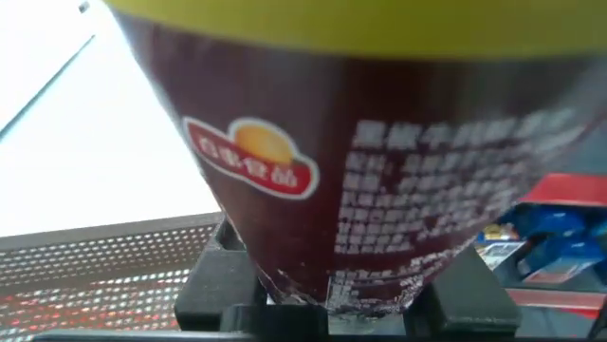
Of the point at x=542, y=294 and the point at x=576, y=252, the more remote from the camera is the point at x=542, y=294.
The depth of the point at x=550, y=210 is 45.2 cm.
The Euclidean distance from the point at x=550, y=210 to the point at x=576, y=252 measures 13.9 cm.
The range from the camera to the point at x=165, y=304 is 39.9 cm.
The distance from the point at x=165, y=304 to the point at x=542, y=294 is 76.7 cm.
